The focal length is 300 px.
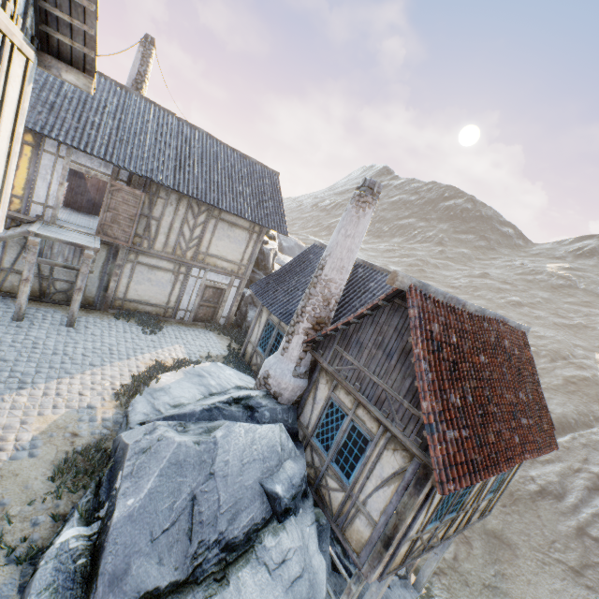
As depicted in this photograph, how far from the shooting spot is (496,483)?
8.82 metres

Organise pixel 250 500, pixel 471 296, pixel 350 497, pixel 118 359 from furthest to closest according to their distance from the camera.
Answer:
pixel 471 296 > pixel 118 359 > pixel 350 497 > pixel 250 500

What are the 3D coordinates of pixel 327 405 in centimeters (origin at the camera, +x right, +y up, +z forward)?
(74, -286, 805)

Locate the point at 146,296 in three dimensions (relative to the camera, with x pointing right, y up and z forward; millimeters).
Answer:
(-6846, 147, 13398)

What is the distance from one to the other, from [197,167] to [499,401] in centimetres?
1399

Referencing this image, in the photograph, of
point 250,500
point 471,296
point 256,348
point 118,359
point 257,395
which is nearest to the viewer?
point 250,500

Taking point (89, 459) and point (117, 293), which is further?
point (117, 293)

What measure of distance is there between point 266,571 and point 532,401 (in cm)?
880

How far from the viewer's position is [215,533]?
5398mm

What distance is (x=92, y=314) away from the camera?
12.1m

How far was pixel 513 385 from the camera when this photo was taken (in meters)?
8.63

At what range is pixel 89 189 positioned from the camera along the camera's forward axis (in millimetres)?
15125

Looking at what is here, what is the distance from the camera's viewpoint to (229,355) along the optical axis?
1320cm

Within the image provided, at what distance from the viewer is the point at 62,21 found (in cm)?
481

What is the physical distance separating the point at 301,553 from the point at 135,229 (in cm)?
1208

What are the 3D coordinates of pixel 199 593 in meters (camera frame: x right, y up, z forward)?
(-1.60, -4.73, 4.81)

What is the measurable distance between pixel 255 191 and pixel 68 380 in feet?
36.6

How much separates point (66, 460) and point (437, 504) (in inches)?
304

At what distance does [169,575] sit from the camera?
4695 mm

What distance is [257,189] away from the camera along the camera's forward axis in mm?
15430

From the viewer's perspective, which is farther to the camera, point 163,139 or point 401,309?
point 163,139

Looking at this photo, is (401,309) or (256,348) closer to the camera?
(401,309)

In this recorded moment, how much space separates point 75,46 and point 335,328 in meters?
7.49
